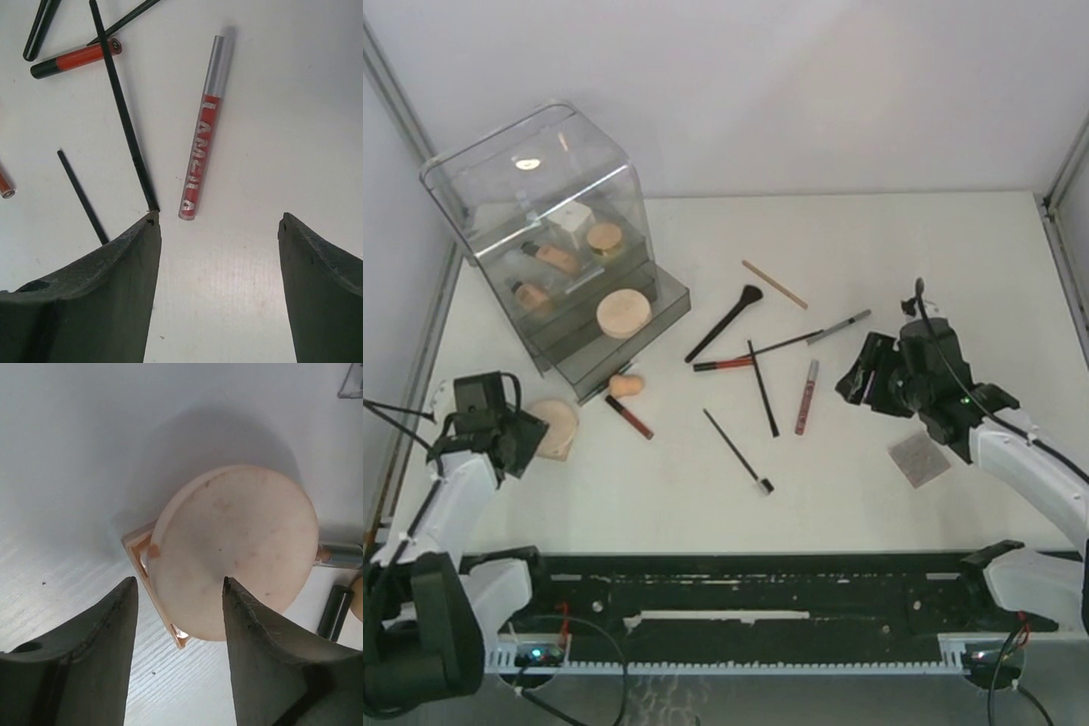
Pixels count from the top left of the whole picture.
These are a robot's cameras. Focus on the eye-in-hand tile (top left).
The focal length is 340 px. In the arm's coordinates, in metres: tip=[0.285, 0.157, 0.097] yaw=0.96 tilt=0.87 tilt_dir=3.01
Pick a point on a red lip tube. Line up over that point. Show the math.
Red lip tube: at (204, 132)
Spot straight below the gripper: (286, 186)
Gap right in the picture ≈ -0.058 m
Gap up in the picture ≈ 0.035 m
Picture right, in the arm's axes = (cos(yaw), sin(yaw)) = (cos(0.96), sin(0.96)) = (0.574, 0.819)
Picture up, in the arm's axes = (-sin(yaw), cos(yaw)) = (-0.819, 0.574)
Move = gap right * picture right + gap up * picture up = -0.058 * (0.574, 0.819) + 0.035 * (-0.819, 0.574) = (-0.062, -0.027) m
Goal = tip + move = (0.285, 0.157) + (-0.062, -0.027) = (0.223, 0.130) m
Distance to move = sqrt((-0.062)^2 + (-0.027)^2) = 0.068 m
Already lined up (within 0.02 m)? 0.068 >= 0.02, so no
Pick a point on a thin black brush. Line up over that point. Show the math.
Thin black brush: at (122, 99)
Spot straight below the gripper: (286, 186)
Gap right in the picture ≈ -0.133 m
Gap up in the picture ≈ 0.061 m
Picture right, in the arm's axes = (cos(yaw), sin(yaw)) = (cos(0.96), sin(0.96)) = (0.574, 0.819)
Picture up, in the arm's axes = (-sin(yaw), cos(yaw)) = (-0.819, 0.574)
Move = gap right * picture right + gap up * picture up = -0.133 * (0.574, 0.819) + 0.061 * (-0.819, 0.574) = (-0.126, -0.074) m
Goal = tip + move = (0.285, 0.157) + (-0.126, -0.074) = (0.159, 0.083) m
Distance to move = sqrt((-0.126)^2 + (-0.074)^2) = 0.146 m
Already lined up (within 0.02 m)? 0.146 >= 0.02, so no
